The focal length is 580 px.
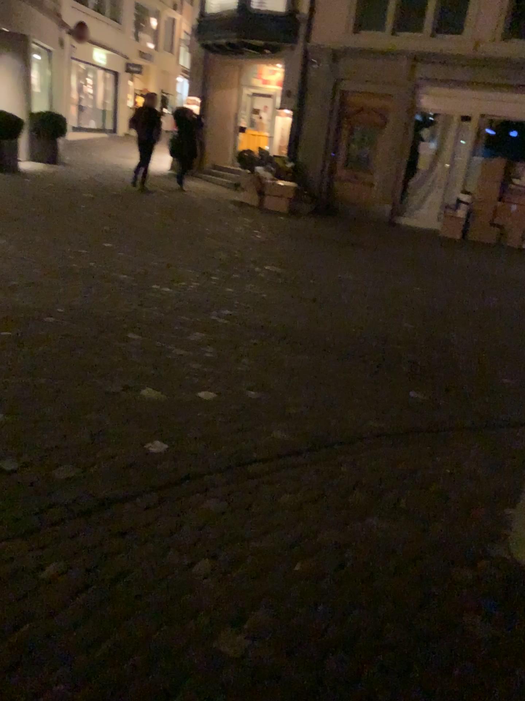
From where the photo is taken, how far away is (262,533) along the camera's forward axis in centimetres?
216

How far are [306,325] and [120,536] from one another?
9.55 ft

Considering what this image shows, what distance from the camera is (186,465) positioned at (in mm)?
2539

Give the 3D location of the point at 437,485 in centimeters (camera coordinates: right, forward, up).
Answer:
(81, 264, -65)

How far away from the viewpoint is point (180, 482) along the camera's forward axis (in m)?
2.42

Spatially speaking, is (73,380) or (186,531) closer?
(186,531)

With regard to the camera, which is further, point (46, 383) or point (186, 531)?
point (46, 383)

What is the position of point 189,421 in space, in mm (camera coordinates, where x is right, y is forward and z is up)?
(-367, 2908, -397)

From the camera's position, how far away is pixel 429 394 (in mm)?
3709

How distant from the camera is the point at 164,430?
280 cm

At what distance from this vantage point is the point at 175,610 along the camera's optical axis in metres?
1.75

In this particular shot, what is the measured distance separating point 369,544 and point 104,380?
1736 millimetres

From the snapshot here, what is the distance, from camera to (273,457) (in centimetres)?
271

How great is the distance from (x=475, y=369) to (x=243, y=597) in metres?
2.99

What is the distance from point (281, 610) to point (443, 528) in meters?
0.83

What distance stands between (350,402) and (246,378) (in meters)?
0.64

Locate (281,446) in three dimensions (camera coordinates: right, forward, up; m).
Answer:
(0.10, 2.82, -0.50)

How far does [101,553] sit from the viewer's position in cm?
195

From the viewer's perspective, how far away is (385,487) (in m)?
2.58

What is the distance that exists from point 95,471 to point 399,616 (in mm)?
1312
